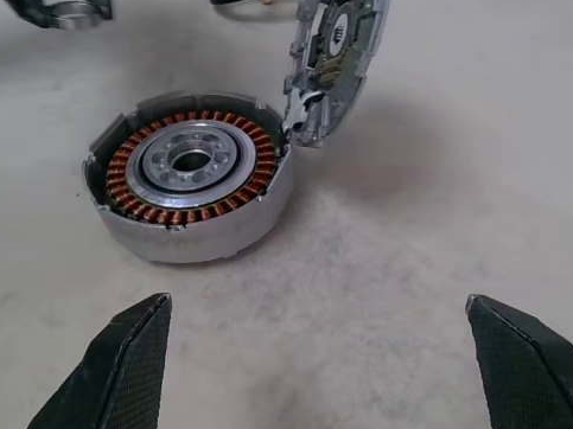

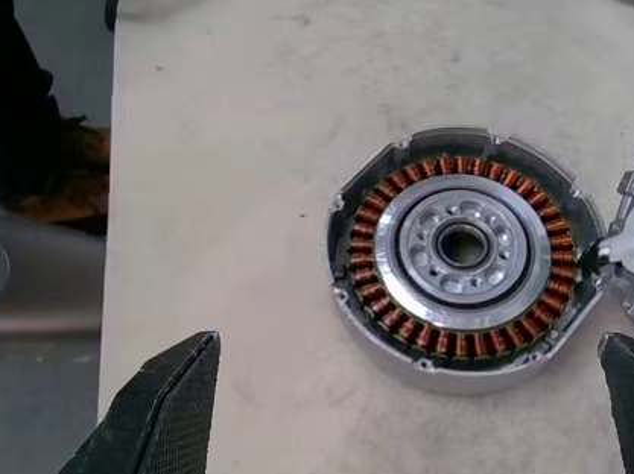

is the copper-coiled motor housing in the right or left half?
right
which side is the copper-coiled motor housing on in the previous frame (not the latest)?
left
